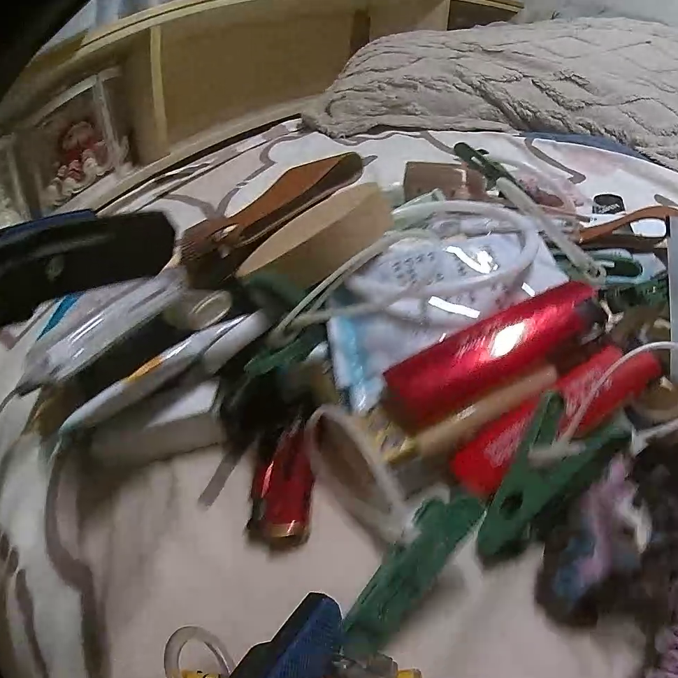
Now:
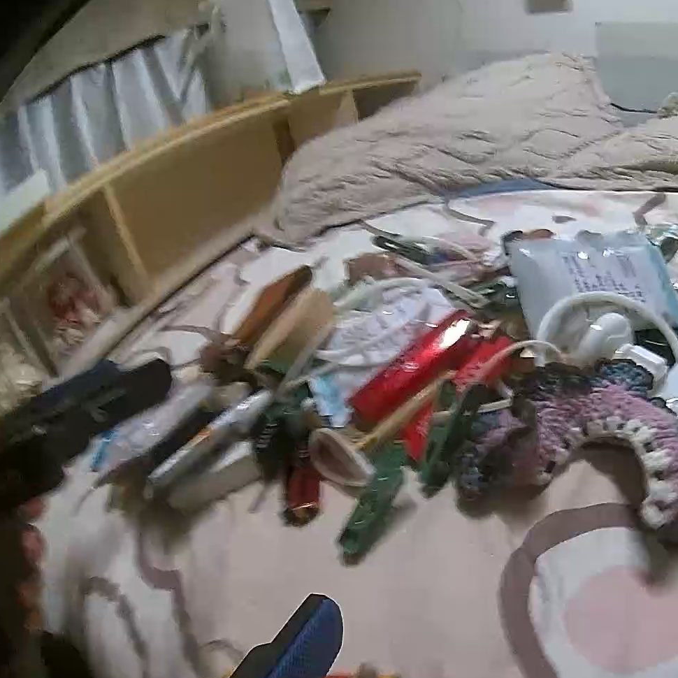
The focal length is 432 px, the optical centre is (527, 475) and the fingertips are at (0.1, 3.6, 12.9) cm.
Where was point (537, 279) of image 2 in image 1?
out of view
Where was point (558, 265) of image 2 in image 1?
out of view
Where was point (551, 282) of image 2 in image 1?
out of view
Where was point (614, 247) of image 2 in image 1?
out of view
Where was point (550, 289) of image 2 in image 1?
out of view
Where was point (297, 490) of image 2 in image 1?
[275, 488]
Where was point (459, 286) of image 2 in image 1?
[571, 244]
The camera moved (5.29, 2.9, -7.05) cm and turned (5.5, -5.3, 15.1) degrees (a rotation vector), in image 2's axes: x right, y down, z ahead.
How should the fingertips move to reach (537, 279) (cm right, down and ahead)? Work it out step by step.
Match in image 1: out of view, so can't triangulate
Estimated depth ≈ 21.4 cm
Right of the camera ≈ 0.5 cm
Down from the camera ≈ -10.5 cm
From the fingertips = (right, down, depth) - fingertips = (0.5, -10.5, 21.4) - (0.1, 3.6, 12.9) = (0.4, -14.1, 8.5) cm
Would the fingertips close on that exact spot? no
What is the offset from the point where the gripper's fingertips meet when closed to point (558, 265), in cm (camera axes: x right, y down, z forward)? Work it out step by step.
Match in image 1: out of view, so can't triangulate
Estimated depth ≈ 21.7 cm
Right of the camera ≈ 1.7 cm
Down from the camera ≈ -11.5 cm
From the fingertips = (right, down, depth) - fingertips = (1.7, -11.5, 21.7) - (0.1, 3.6, 12.9) = (1.6, -15.1, 8.8) cm
Would the fingertips close on that exact spot? no
